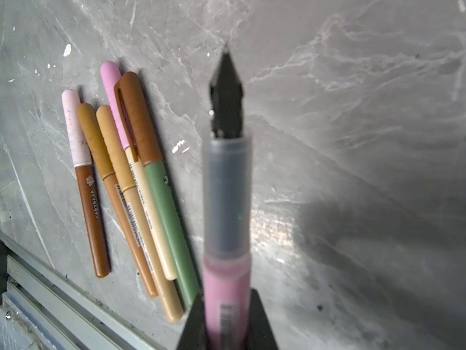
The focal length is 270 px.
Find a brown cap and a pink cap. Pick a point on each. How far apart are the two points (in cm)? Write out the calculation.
Brown cap: pixel (130, 97), depth ≈ 16.6 cm
Pink cap: pixel (79, 147), depth ≈ 20.7 cm
Difference in the image plane ≈ 6.1 cm
Depth difference = 20.7 − 16.6 = 4.1 cm
Straight-line distance = √(difference in the image plane² + depth difference²) = √(6.1² + 4.1²) = 7.3 cm
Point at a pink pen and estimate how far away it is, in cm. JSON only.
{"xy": [221, 322], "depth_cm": 6.4}
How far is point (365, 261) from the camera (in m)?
0.11
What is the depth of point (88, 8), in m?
0.21
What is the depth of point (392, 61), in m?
0.10
